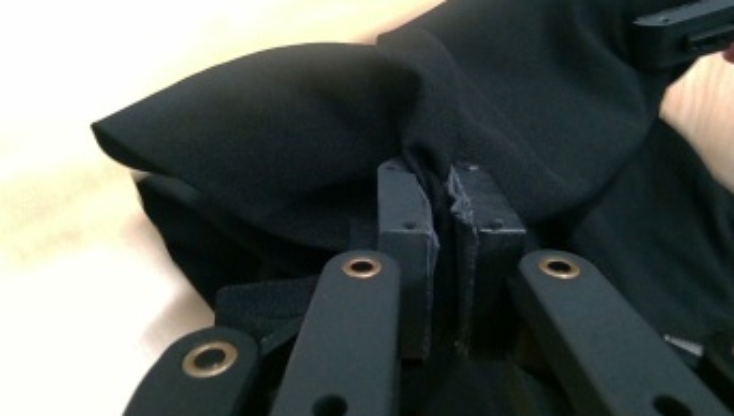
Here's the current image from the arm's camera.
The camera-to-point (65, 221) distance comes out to 162 mm.
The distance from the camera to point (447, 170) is 116 mm.
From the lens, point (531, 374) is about 74 mm away.
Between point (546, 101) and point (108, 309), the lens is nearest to point (108, 309).
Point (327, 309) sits 67 mm from the camera.
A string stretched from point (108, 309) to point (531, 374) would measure 135 mm.
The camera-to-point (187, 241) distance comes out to 166 mm.
